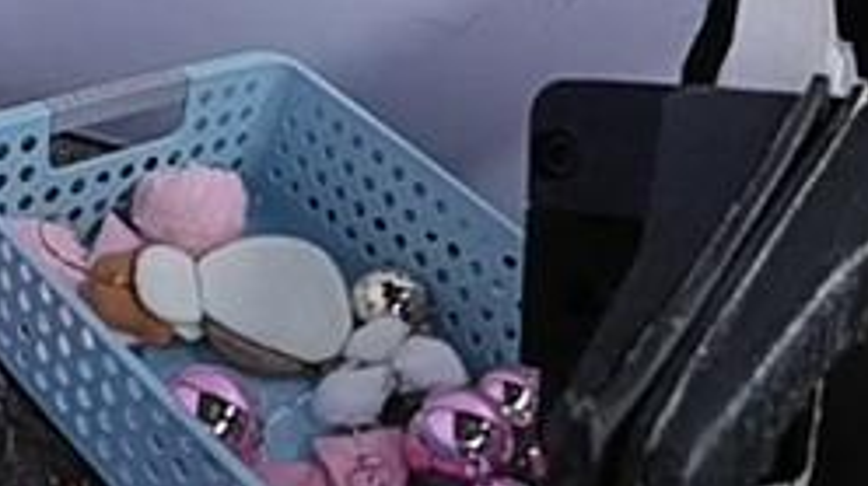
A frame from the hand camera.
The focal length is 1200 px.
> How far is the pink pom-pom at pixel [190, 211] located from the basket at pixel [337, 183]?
It comes to 8.2 cm.
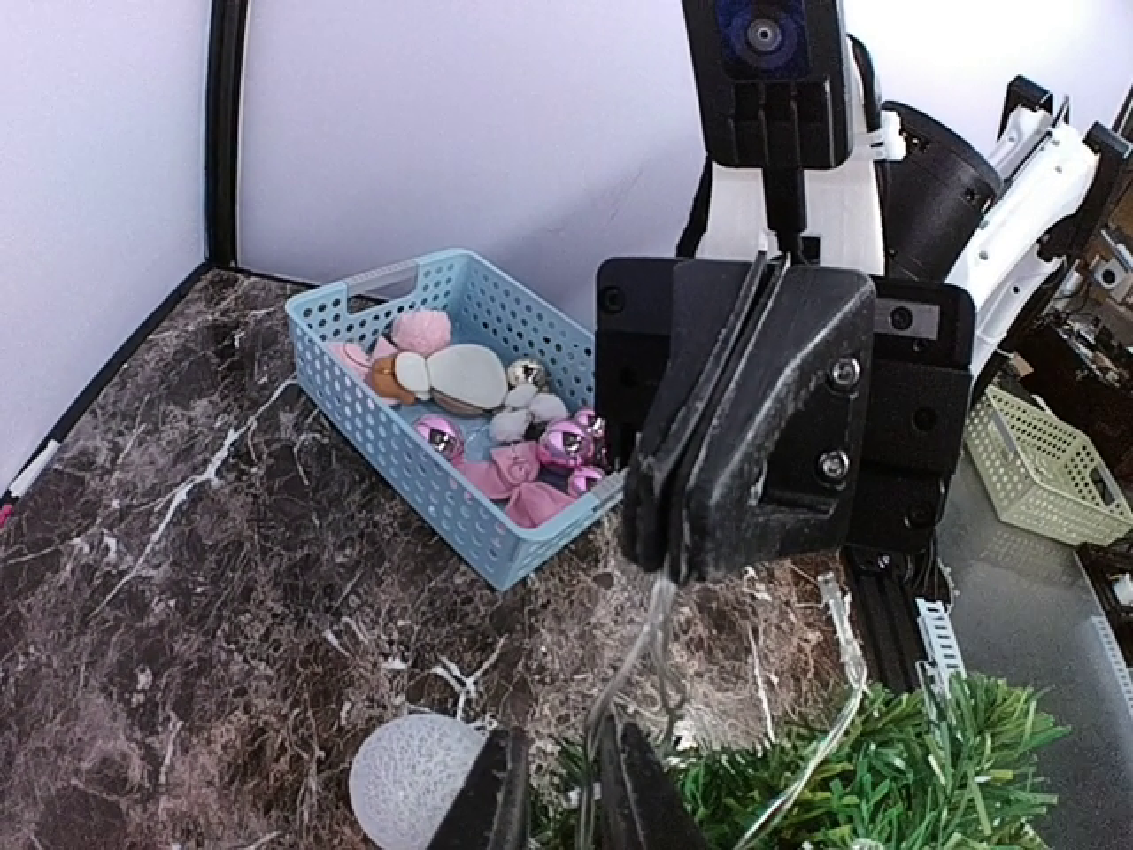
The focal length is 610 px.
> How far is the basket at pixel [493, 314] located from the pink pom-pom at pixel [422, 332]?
It comes to 8.1 cm.
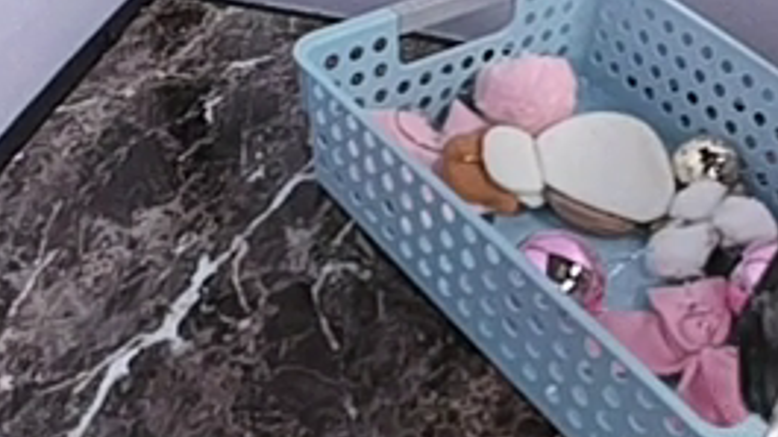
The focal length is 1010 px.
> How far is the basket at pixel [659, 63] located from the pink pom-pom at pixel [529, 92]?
It comes to 8.2 cm.
